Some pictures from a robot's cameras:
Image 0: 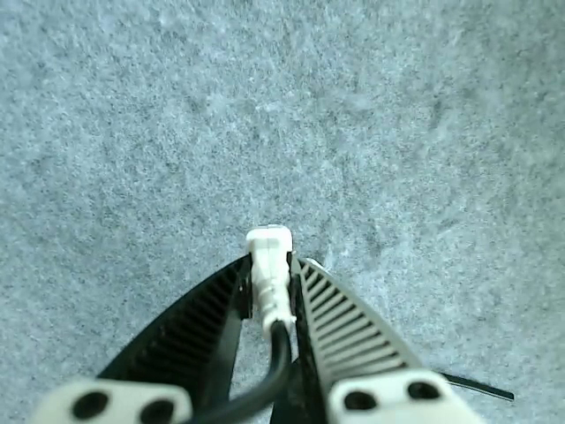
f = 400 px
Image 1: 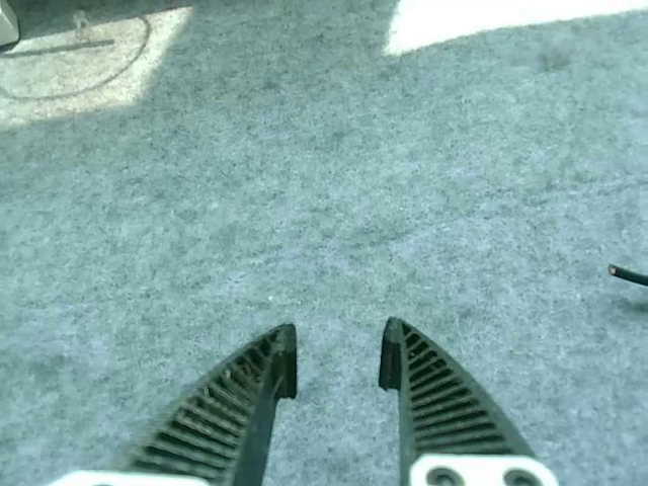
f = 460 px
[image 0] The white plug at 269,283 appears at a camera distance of 12.5 cm.
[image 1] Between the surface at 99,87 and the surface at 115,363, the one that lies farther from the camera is the surface at 99,87.
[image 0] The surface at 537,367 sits 26.6 cm from the camera.
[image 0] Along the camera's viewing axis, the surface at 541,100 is 18.2 cm out.
